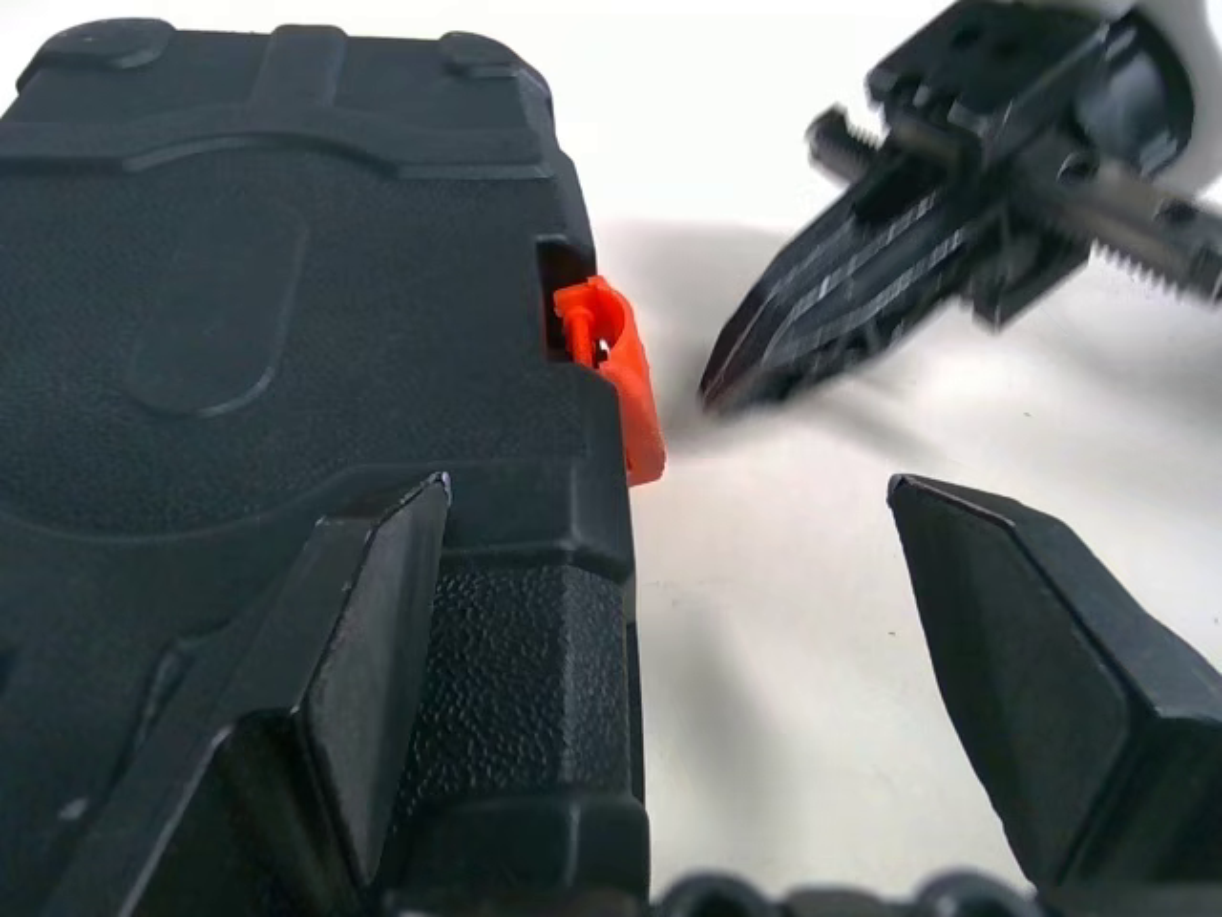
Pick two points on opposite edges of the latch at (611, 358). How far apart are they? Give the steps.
Real size ≈ 4.4 cm
Edges: (582, 282), (658, 478)
Apparent size = sqrt((658 - 582)^2 + (478 - 282)^2) = 210 px
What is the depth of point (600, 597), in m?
0.101
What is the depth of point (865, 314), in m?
0.157
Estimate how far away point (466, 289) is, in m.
0.134
